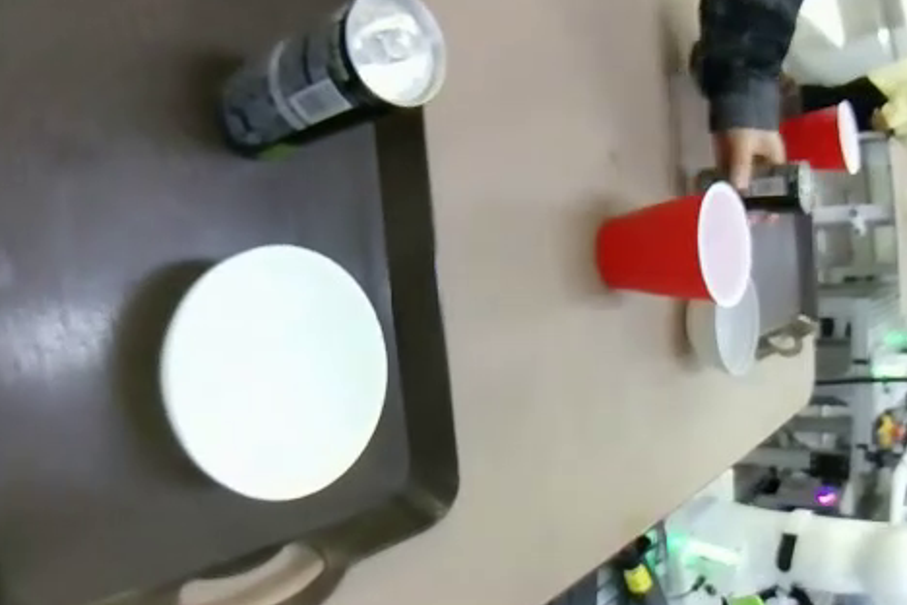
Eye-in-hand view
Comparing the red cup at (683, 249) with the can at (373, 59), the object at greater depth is the red cup.
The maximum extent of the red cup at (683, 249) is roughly 0.134 m.
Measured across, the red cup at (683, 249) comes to 0.079 m.
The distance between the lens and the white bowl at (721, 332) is 0.728 m.
